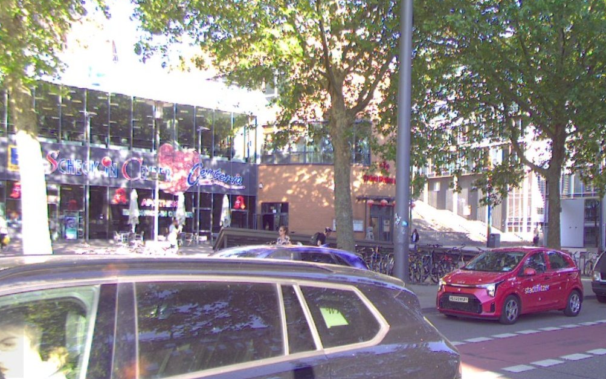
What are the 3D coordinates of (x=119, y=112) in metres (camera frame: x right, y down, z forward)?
(-14.33, -5.71, 49.04)

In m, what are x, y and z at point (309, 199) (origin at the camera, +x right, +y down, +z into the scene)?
(0.52, 0.74, 45.32)

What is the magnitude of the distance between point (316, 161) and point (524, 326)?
3528cm

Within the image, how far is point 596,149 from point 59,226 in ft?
112

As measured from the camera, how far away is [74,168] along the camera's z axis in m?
39.8

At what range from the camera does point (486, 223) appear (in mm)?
73603

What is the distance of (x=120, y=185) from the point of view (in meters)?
41.4

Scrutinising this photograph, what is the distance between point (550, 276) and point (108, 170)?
34.2 meters

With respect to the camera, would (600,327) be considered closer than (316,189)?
Yes

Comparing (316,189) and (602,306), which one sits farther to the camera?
(316,189)

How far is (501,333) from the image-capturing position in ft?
31.8

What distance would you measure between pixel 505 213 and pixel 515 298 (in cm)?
6483

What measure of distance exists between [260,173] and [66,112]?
16367 millimetres

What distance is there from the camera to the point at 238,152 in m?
48.7

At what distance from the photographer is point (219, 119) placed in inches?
1998

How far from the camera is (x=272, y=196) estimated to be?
46.4 meters

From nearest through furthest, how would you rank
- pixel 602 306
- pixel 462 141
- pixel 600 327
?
pixel 600 327 → pixel 602 306 → pixel 462 141

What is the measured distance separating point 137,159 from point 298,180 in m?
11.5

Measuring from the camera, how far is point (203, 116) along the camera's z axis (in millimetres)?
50389

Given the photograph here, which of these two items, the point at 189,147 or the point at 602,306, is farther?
the point at 189,147

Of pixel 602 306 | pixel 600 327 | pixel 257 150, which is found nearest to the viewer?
pixel 600 327

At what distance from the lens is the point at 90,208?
1585 inches

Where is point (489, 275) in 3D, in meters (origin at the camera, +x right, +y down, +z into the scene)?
(3.60, 1.58, 11.26)
